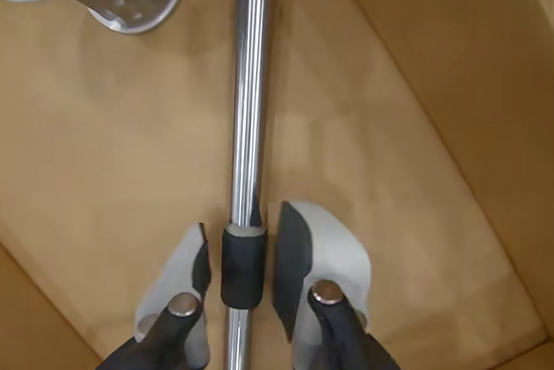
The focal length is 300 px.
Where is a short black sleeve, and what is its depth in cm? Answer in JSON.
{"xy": [241, 266], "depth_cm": 12.3}
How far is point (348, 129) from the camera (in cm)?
12.9
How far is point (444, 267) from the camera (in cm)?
14.1
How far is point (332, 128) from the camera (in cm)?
13.0
